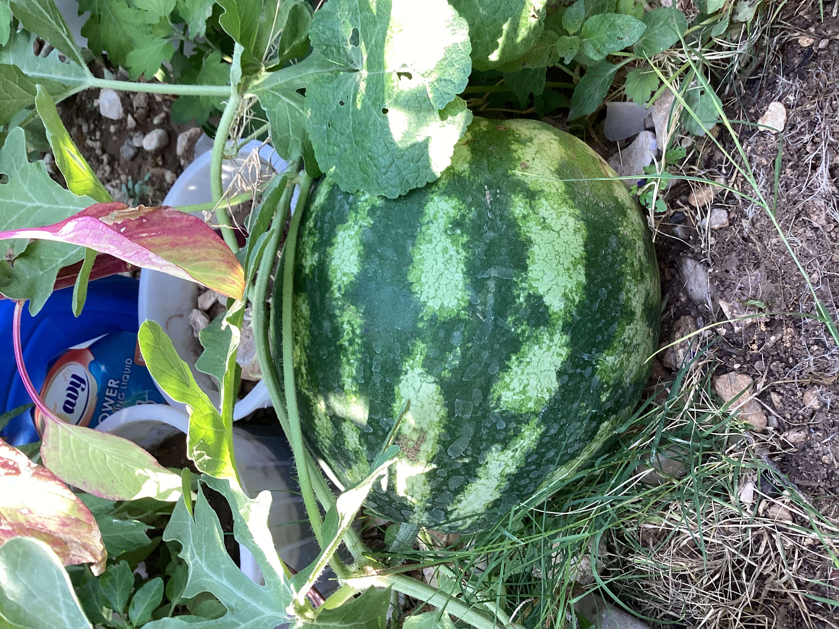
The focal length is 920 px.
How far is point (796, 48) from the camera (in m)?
0.587
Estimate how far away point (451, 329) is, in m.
0.547
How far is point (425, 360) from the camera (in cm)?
55.1
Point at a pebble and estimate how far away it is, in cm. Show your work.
Location: (742, 397)
Edges: (722, 375), (764, 427)
Size in pixels = sqrt((764 - 722)^2 + (427 - 375)^2) = 67 px
Physical size: about 4.5 cm
Depth = focal length * physical size / size in pixels = 920 * 4.5 / 67 = 61.8 cm
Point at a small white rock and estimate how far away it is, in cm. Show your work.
Location: (634, 156)
Edges: (619, 174), (654, 133)
Size in pixels = sqrt((654 - 619)^2 + (174 - 133)^2) = 54 px
Physical size: about 4.0 cm
Depth = focal length * physical size / size in pixels = 920 * 4.0 / 54 = 68.1 cm
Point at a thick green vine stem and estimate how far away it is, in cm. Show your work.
Location: (289, 368)
Edges: (303, 174), (323, 546)
Size in pixels = sqrt((323 - 303)^2 + (546 - 174)^2) = 373 px
Physical size: about 23.9 cm
Depth = focal length * physical size / size in pixels = 920 * 23.9 / 373 = 58.9 cm
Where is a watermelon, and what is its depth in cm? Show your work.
Location: (475, 323)
Edges: (350, 484), (599, 158)
Size in pixels = sqrt((599 - 350)^2 + (484 - 158)^2) = 410 px
Physical size: about 25.2 cm
Depth = focal length * physical size / size in pixels = 920 * 25.2 / 410 = 56.5 cm
